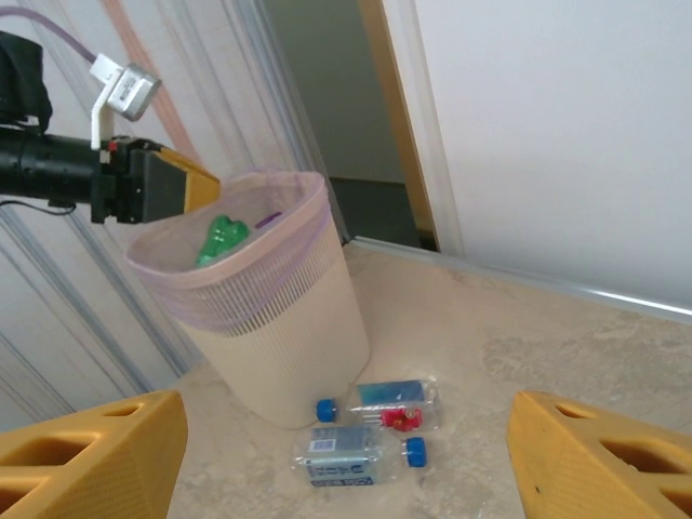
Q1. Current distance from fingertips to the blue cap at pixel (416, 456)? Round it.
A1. 44 centimetres

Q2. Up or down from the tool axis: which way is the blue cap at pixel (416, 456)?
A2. down

